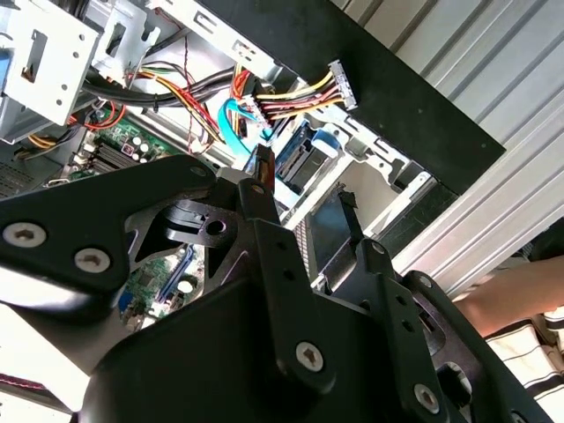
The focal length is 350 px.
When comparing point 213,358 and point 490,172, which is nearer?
point 213,358

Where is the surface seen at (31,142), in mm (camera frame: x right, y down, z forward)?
(-267, -72, 369)

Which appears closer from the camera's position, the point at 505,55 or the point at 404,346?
the point at 404,346

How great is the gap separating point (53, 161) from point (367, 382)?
1.407 feet

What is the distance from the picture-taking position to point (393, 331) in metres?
0.081

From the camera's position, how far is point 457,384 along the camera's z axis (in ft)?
0.321

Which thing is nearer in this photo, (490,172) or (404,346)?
(404,346)

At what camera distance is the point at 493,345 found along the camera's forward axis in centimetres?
56.5

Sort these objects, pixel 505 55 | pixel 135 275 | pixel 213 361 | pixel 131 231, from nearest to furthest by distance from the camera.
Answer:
1. pixel 213 361
2. pixel 131 231
3. pixel 505 55
4. pixel 135 275

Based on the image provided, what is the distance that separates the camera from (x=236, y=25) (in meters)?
0.169

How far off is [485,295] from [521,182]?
0.173m

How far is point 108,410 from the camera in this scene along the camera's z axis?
0.049 meters

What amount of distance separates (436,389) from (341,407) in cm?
2.3

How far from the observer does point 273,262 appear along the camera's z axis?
8.1 centimetres

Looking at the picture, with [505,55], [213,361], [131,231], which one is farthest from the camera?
[505,55]

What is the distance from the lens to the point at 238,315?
2.84 inches

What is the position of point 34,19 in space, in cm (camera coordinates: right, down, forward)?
(-12.7, -9.8, 17.8)

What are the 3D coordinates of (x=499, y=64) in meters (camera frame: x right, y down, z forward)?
(0.216, -0.143, 0.340)

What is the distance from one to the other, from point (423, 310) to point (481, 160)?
12.8cm

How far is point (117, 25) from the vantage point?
272mm

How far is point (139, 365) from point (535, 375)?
2.180 ft

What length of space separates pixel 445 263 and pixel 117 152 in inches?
16.75

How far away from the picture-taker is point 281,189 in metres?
0.173
